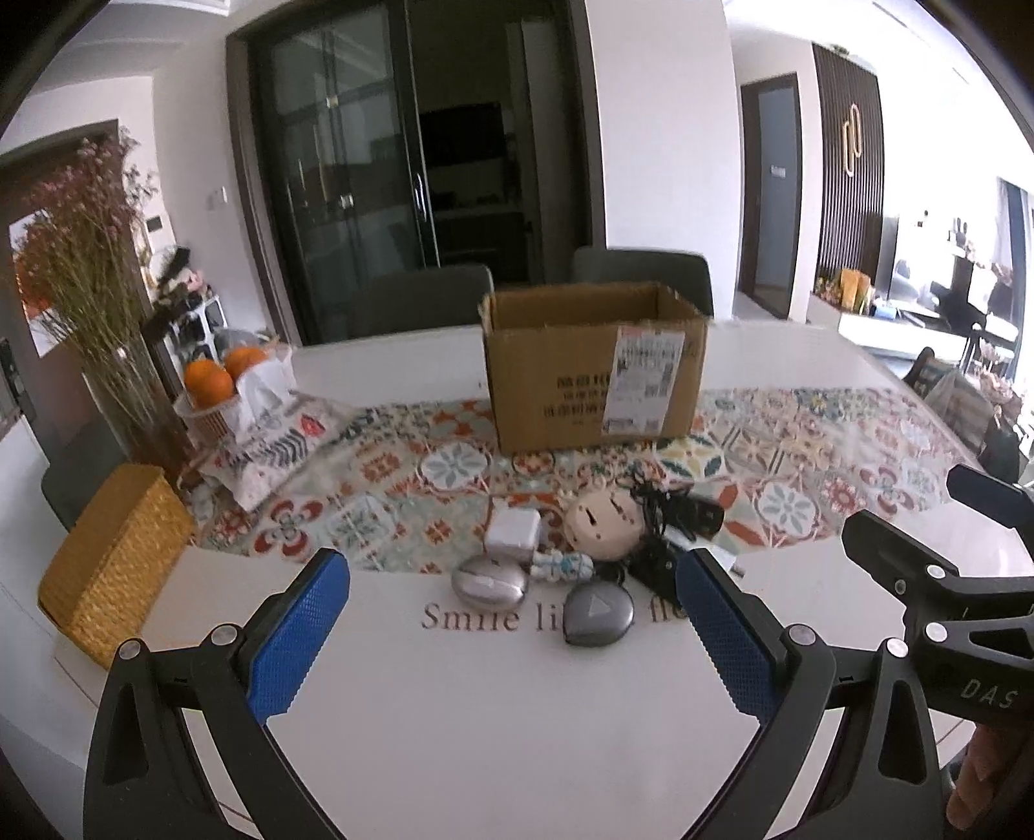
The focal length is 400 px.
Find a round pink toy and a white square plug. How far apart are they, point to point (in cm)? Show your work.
Round pink toy: pixel (605, 522), depth: about 33.0 cm
White square plug: pixel (512, 534), depth: about 33.7 cm
Gap in the image plane: about 8.0 cm
Depth gap = 33.7 - 33.0 = 0.7 cm
Total distance = sqrt(gap in the image plane^2 + depth gap^2) = sqrt(8.0^2 + 0.7^2) = 8.0 cm
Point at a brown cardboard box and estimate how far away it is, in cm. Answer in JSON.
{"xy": [592, 375], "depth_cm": 39.7}
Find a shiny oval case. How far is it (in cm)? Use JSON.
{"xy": [490, 580], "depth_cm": 29.9}
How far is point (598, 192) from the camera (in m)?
1.298
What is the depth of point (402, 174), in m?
1.363
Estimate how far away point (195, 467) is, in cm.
45.9
